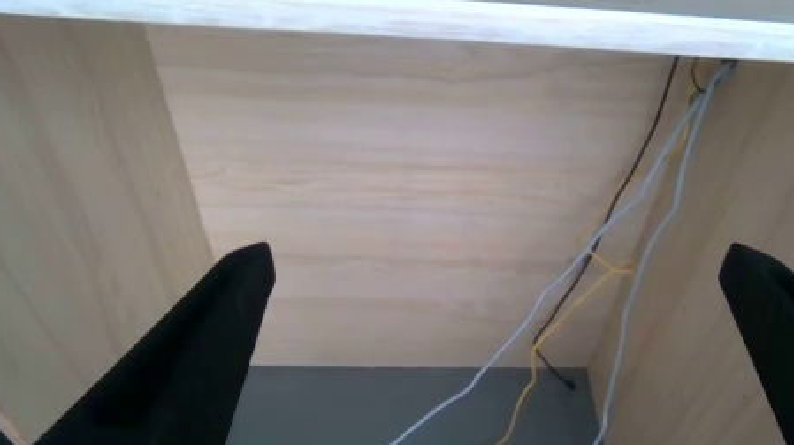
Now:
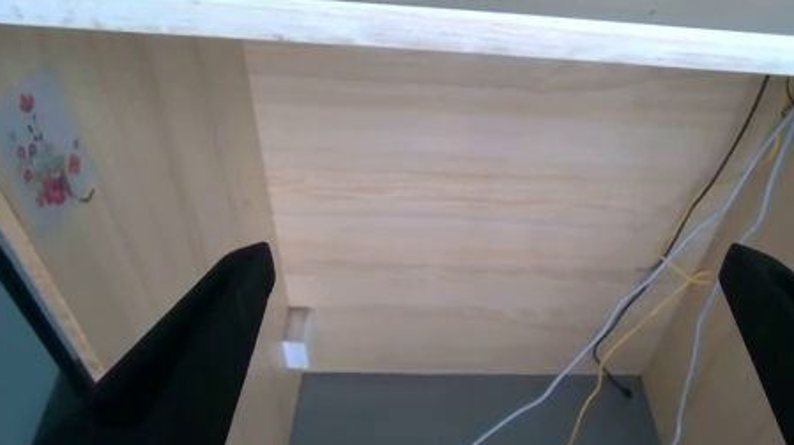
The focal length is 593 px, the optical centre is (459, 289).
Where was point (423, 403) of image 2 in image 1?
[365, 395]
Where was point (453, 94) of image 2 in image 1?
[362, 83]
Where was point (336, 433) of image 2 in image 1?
[276, 424]
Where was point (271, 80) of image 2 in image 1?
[179, 70]
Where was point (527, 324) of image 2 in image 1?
[466, 316]
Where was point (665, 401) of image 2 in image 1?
[605, 393]
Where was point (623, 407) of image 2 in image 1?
[566, 399]
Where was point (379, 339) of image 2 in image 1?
[319, 331]
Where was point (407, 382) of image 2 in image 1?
[351, 374]
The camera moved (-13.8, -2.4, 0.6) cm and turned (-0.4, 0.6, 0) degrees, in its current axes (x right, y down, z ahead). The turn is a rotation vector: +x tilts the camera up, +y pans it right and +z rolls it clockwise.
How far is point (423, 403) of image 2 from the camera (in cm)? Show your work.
In image 1: (365, 395)
Lens distortion: small
Corrected for the turn = (365, 395) rotated by (0.4, -0.6, 0) degrees = (359, 391)
Parallax in x = 359 - 423 = -64 px
Pixels from centre = 359 - 459 = -100 px
Depth = (focal length * move right - pixels from centre * move ahead) / parallax = (593 * (-13.8) - (-100) * 0.6) / (-64) = (-8183.4 - (-60)) / (-64) = -8123.4 / (-64) = 126.9 cm
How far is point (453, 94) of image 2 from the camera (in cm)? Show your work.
In image 1: (362, 83)
Lens distortion: small
Corrected for the turn = (362, 83) rotated by (0.4, -0.6, 0) degrees = (355, 78)
Parallax in x = 355 - 453 = -98 px
Pixels from centre = 355 - 459 = -104 px
Depth = (focal length * move right - pixels from centre * move ahead) / parallax = (593 * (-13.8) - (-104) * 0.6) / (-98) = (-8183.4 - (-62.4)) / (-98) = -8121 / (-98) = 82.9 cm
